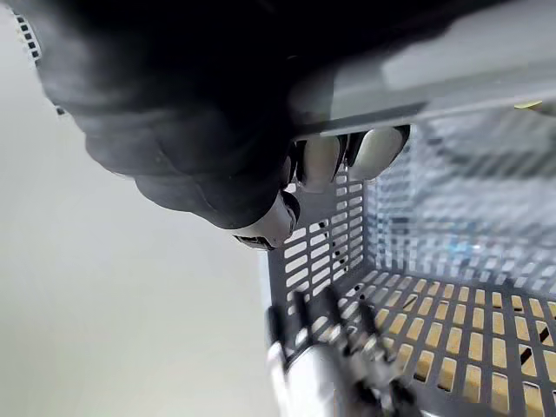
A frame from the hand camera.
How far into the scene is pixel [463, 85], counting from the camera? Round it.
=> 6 centimetres
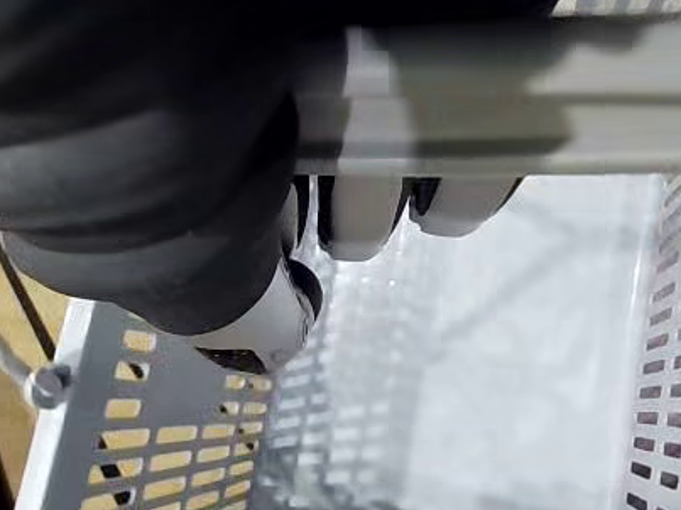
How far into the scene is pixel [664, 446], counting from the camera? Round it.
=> 26 centimetres
